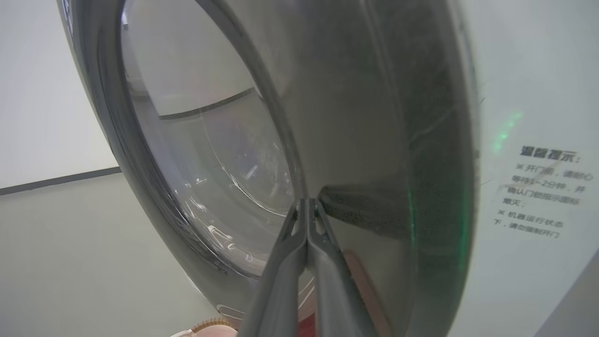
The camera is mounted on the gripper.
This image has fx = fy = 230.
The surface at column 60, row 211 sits 100 cm from the camera.
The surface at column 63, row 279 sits 65 cm from the camera.
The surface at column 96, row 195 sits 111 cm from the camera.
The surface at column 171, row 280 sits 63 cm from the camera.
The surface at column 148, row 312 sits 55 cm from the camera.
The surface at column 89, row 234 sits 84 cm from the camera.
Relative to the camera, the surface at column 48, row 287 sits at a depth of 63 cm.
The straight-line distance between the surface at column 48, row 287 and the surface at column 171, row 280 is 38 cm.
